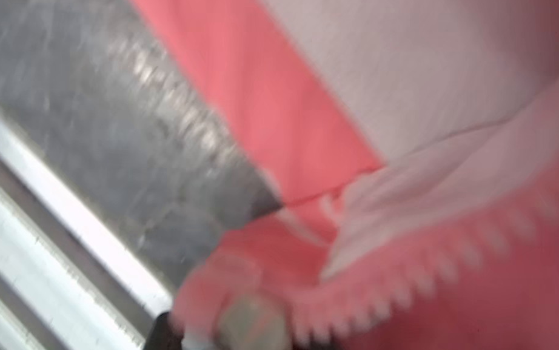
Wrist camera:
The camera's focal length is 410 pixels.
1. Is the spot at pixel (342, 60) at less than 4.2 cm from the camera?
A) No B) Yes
A
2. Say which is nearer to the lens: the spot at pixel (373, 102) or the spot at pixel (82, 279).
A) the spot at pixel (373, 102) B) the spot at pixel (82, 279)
A
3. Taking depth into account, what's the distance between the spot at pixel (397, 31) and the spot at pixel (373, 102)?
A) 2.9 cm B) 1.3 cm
B
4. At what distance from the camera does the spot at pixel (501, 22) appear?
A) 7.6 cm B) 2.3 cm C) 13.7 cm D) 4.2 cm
A
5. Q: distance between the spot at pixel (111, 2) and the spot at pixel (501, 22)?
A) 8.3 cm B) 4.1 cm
A
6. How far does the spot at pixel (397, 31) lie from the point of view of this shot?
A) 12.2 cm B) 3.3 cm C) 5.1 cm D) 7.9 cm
D
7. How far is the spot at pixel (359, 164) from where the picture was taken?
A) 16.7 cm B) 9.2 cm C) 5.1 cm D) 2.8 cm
B
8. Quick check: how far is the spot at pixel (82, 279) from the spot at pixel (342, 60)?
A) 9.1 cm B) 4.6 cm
A
